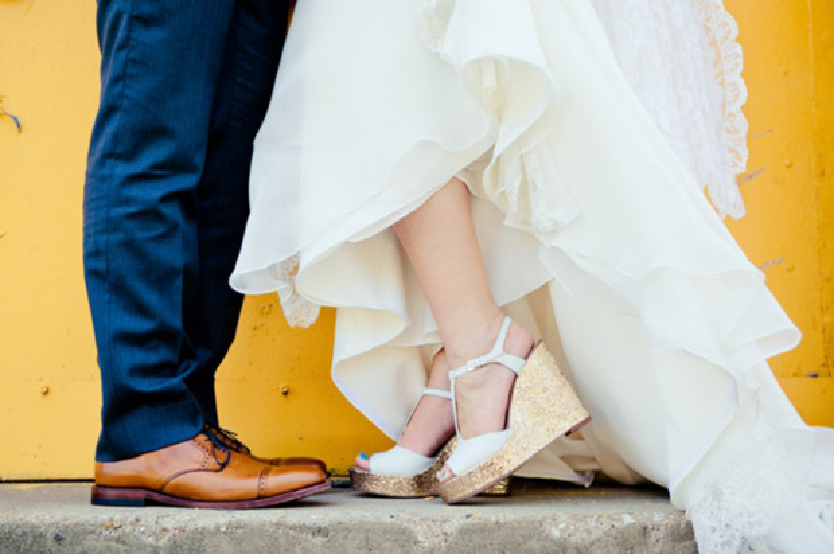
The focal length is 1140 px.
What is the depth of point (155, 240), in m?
1.450
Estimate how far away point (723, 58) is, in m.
1.587
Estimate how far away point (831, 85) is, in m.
1.928
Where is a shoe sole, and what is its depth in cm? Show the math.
Pixel: (180, 502)
Edges: (92, 499), (328, 488)
Span in pixels = sqrt((328 - 92)^2 + (499 - 488)^2) = 236 px
Real span: about 29.6 cm
Depth = focal length * real span / span in pixels = 1140 * 29.6 / 236 = 143.0 cm
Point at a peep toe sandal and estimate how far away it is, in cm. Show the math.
Pixel: (525, 421)
Edges: (452, 503), (554, 361)
Span in pixels = sqrt((554 - 452)^2 + (503 - 361)^2) = 175 px
Real span: about 21.8 cm
Depth = focal length * real span / span in pixels = 1140 * 21.8 / 175 = 142.0 cm
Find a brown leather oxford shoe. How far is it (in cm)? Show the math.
Pixel: (201, 479)
Edges: (96, 476), (324, 479)
Span in pixels = sqrt((324 - 96)^2 + (479 - 476)^2) = 228 px
Real span: about 28.5 cm
Depth = focal length * real span / span in pixels = 1140 * 28.5 / 228 = 142.5 cm
